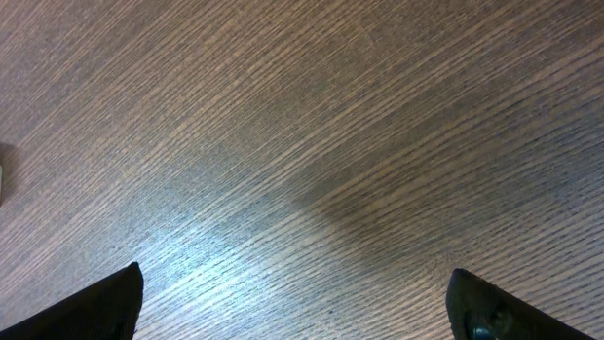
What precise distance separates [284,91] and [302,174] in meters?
0.041

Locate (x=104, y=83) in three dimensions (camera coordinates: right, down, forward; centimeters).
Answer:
(-11.7, -5.1, 18.3)

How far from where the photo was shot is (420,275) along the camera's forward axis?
0.134 meters

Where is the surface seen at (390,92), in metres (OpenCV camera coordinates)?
(0.038, -0.034, 0.137)

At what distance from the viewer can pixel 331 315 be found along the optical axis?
5.71 inches

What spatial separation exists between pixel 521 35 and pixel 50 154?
0.260m

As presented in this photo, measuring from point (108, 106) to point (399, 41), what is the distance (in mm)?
164

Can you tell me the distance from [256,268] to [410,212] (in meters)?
0.078

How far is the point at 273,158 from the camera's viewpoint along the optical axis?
0.153m

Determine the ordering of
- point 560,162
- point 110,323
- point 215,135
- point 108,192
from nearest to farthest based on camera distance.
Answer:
point 110,323, point 560,162, point 215,135, point 108,192

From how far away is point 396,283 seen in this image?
13.7cm

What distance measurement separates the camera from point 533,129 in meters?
0.123

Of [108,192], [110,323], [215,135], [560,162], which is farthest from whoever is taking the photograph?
[108,192]

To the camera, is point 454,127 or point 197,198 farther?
point 197,198

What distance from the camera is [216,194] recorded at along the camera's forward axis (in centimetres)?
16.2

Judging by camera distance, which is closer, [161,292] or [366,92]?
[366,92]

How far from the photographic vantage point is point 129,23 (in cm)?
17.8

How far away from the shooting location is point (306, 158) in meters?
0.148

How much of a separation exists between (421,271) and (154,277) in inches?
5.47

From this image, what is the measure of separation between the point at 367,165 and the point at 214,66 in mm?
93

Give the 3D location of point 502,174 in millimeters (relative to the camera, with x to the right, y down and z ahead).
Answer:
(79, 2, 126)

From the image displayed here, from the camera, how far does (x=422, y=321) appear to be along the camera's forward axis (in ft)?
0.440
